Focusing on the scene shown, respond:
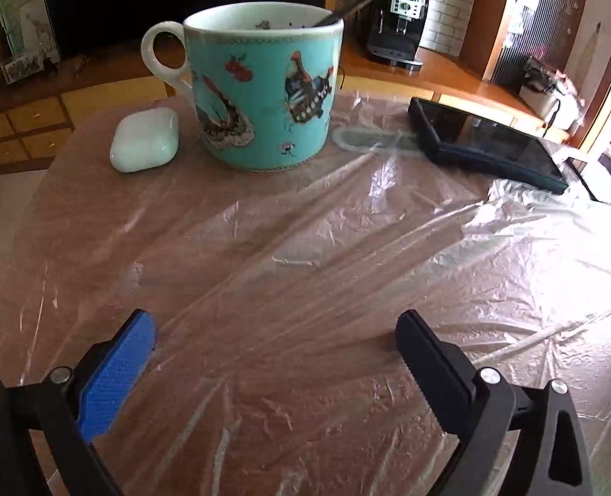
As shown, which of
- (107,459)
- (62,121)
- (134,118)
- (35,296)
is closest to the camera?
(107,459)

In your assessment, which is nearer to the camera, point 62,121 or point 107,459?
point 107,459

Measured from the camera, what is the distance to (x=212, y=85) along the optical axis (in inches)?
4.65

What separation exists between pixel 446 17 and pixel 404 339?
1.753 m

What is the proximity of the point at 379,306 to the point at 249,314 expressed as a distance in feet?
0.179

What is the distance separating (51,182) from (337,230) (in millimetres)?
192

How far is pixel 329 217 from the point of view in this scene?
0.146m

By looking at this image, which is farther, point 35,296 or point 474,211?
point 474,211

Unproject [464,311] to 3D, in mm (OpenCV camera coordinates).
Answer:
(77, 31, 124)

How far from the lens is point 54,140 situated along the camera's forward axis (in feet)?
3.313

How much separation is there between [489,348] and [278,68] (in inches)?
6.29

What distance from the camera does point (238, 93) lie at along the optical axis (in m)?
0.119

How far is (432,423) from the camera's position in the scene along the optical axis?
9.6 cm

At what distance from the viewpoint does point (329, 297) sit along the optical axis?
0.122 meters

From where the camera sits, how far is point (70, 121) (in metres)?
0.937

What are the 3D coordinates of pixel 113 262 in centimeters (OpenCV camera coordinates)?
(-9.1, 0.8, 11.8)

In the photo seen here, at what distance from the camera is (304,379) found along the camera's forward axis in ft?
0.337
